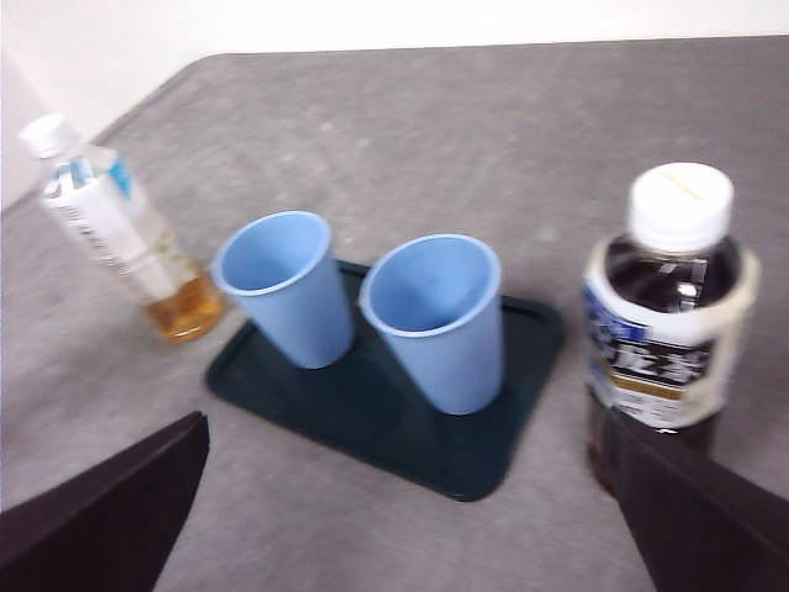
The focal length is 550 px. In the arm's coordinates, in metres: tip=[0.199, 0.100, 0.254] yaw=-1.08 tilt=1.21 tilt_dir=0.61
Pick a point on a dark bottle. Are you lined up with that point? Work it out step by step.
Dark bottle: pixel (665, 327)
Going straight down, the gripper lands: below the picture
Gap right in the picture ≈ 0.079 m
Gap up in the picture ≈ 0.075 m
Picture right, in the arm's axes = (cos(yaw), sin(yaw)) = (cos(-1.08), sin(-1.08)) = (0.471, -0.882)
Picture up, in the arm's axes = (-sin(yaw), cos(yaw)) = (0.882, 0.471)
Move = gap right * picture right + gap up * picture up = 0.079 * (0.471, -0.882) + 0.075 * (0.882, 0.471) = (0.103, -0.034) m
New position = tip + move = (0.199, 0.100) + (0.103, -0.034) = (0.302, 0.066) m
Length of the move = sqrt(0.103^2 + (-0.034)^2) = 0.108 m
Lined up (within 0.02 m)? 0.108 >= 0.02, so no
